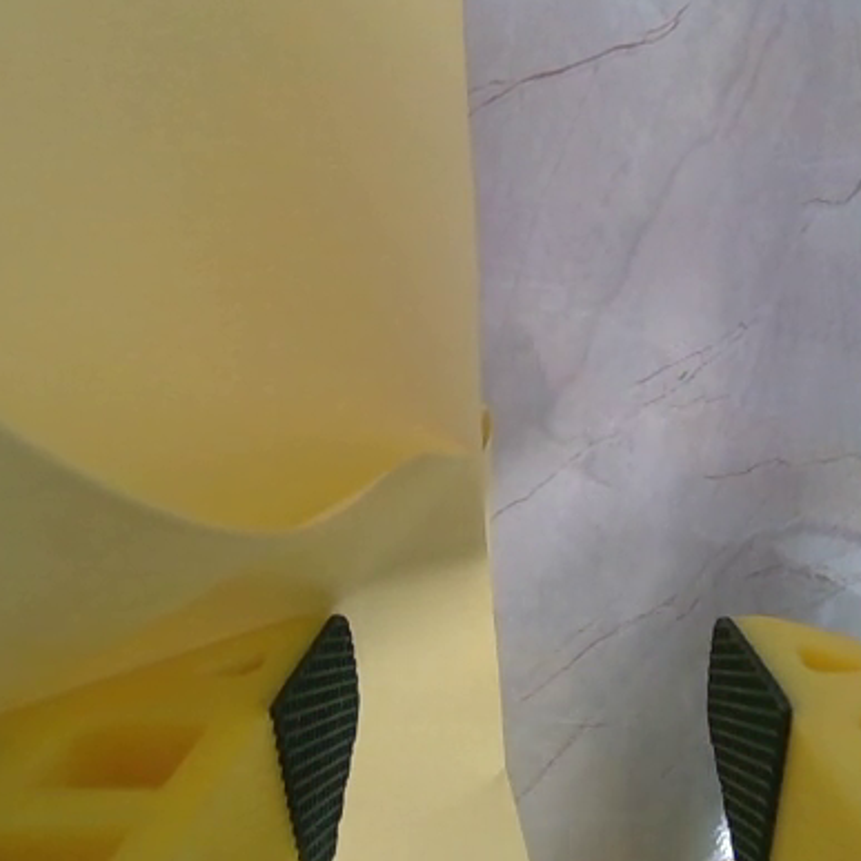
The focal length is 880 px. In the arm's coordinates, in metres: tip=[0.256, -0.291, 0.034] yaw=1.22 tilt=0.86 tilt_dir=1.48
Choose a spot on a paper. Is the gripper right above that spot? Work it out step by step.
Paper: at (136, 196)
Spot straight below the gripper: (418, 602)
Error right in the picture ≈ -0.028 m
Error up in the picture ≈ 0.050 m
Picture right, in the arm's axes = (cos(yaw), sin(yaw)) = (cos(1.22), sin(1.22)) = (0.344, 0.939)
Picture up, in the arm's axes = (-sin(yaw), cos(yaw)) = (-0.939, 0.344)
Move = error right × picture right + error up × picture up = -0.028 × (0.344, 0.939) + 0.050 × (-0.939, 0.344) = (-0.057, -0.009) m
Target = tip + move = (0.256, -0.291) + (-0.057, -0.009) = (0.199, -0.300) m
Length of the move = √((-0.057)² + (-0.009)²) = 0.058 m
Lined up (within 0.02 m)? 0.058 ≥ 0.02, so no
